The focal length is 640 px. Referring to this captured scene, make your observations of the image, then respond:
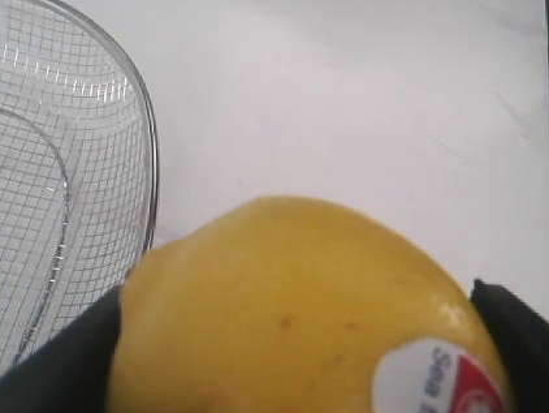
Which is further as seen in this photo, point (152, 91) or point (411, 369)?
point (152, 91)

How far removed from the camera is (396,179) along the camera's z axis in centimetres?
44.8

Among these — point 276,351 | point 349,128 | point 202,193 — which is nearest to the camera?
point 276,351

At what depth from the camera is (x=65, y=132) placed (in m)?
0.374

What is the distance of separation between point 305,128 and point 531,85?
216 mm

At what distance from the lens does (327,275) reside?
0.086m

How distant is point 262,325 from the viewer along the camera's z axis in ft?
0.268

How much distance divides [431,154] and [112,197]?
234 millimetres

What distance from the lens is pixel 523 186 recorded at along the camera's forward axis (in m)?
0.473

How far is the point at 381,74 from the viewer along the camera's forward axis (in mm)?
490

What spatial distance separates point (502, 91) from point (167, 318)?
48.6 centimetres

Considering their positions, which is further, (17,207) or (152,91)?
(152,91)

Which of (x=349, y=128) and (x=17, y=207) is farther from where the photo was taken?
(x=349, y=128)

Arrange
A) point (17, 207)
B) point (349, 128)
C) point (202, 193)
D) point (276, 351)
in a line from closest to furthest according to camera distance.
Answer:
point (276, 351)
point (17, 207)
point (202, 193)
point (349, 128)

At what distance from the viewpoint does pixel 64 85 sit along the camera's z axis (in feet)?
1.213

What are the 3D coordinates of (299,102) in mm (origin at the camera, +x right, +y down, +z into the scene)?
(18, -75, 458)

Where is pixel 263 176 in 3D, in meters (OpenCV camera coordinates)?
(-0.007, -0.020, 0.421)

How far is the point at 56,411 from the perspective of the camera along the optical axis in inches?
3.16

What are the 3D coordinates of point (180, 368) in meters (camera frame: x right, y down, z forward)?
(-0.012, 0.020, 0.082)

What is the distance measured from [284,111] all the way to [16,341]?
22.5 centimetres

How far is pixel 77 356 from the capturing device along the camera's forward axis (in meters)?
0.092

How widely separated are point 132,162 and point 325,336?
278mm

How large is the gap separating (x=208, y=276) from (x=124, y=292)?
24 mm
